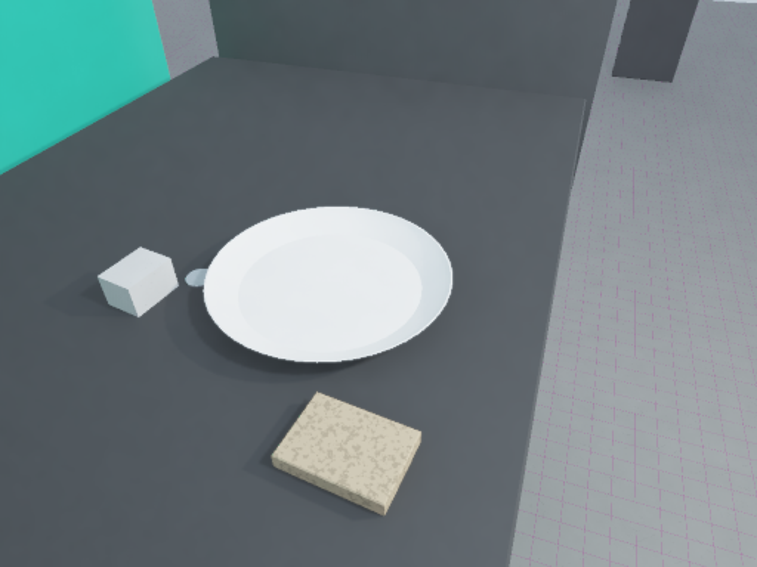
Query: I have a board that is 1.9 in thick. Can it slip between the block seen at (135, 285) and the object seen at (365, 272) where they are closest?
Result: Nope.
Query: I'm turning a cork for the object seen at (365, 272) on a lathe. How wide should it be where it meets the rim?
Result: 7.3 in.
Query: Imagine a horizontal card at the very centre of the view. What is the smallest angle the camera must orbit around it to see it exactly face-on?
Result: 51 deg.
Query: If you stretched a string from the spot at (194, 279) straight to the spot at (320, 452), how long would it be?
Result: 8.0 in.
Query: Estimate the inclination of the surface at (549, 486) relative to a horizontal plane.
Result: 0 deg.
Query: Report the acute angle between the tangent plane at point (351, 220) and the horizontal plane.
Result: 33 deg.
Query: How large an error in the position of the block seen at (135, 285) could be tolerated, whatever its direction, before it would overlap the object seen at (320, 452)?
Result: 6.4 in.
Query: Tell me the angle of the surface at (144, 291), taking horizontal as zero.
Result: 90 deg.
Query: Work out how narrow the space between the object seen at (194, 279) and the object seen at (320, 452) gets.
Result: 6.1 in.
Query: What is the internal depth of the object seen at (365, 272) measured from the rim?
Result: 0.6 in.
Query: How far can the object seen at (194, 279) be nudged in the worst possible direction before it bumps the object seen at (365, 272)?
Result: 0.6 in.
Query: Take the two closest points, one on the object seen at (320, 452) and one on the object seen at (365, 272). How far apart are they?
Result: 0.8 in.
